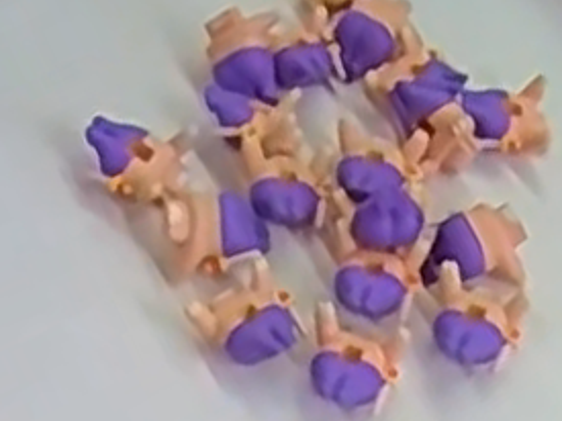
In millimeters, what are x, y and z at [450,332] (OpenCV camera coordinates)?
(47, 34, 379)

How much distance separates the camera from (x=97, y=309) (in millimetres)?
397

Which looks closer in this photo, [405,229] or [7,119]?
[405,229]

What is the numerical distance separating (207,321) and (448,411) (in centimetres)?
7.1

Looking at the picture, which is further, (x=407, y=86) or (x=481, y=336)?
(x=407, y=86)

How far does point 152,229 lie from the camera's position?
0.416 meters

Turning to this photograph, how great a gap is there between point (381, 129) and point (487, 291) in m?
0.072

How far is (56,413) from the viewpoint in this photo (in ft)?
1.232

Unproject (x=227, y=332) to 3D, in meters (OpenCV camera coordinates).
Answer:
(-0.014, 0.034, 0.382)

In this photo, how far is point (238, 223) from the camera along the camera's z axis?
0.399m

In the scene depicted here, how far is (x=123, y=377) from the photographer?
1.261 ft

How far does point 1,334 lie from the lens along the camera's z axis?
39.1 centimetres

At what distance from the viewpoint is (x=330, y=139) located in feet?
1.368

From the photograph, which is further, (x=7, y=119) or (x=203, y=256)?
(x=7, y=119)

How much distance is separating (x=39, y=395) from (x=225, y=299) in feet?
0.185

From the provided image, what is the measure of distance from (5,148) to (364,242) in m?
0.117

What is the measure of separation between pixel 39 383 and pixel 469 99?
0.153 meters

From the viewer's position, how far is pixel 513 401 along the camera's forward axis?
14.92 inches

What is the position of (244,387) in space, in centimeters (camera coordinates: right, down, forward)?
(-1.0, 4.9, 38.5)

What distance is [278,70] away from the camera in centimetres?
43.1

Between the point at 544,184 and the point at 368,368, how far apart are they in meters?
0.095
